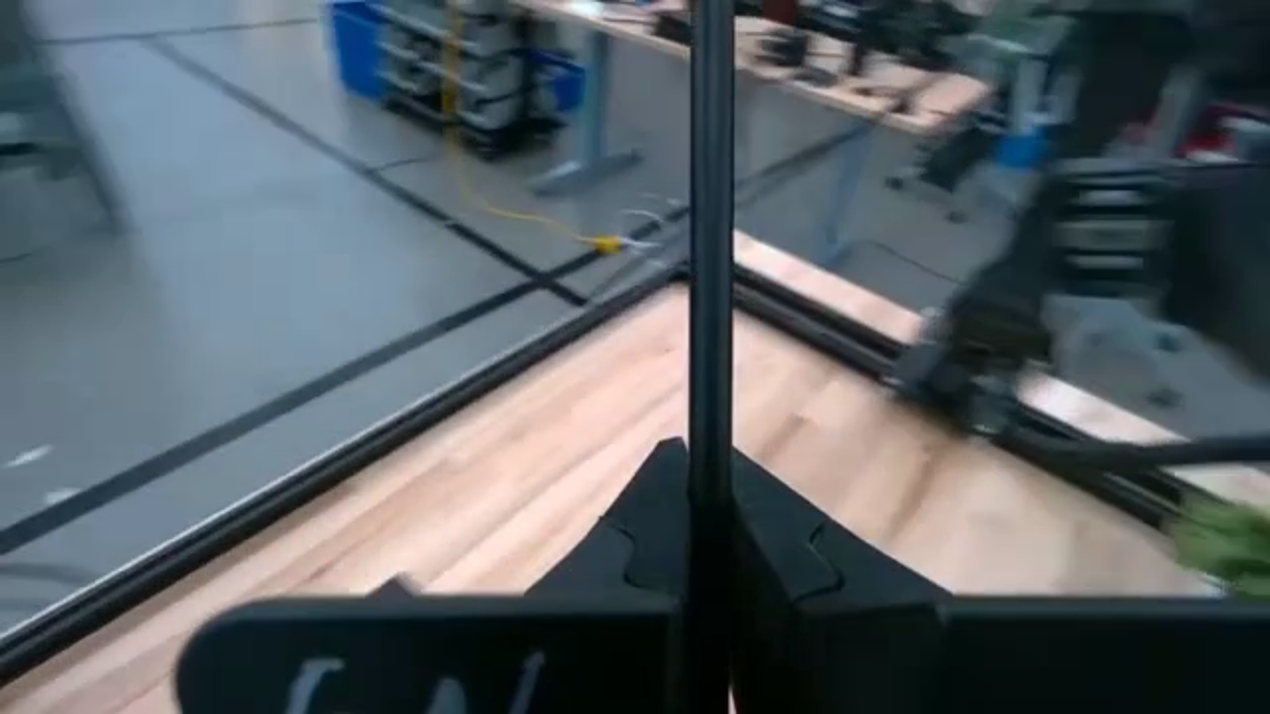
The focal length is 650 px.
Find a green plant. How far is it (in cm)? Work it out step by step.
Position in the image: (1219, 528)
Endpoints: (1220, 502), (1220, 578)
Size in the image = 578 - 502 = 76 px
Actual size: about 5.7 cm
Distance = focal length * actual size / size in the image = 650 * 5.7 / 76 = 48.8 cm
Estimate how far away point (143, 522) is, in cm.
144.0
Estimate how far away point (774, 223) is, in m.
3.072
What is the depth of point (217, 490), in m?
1.531
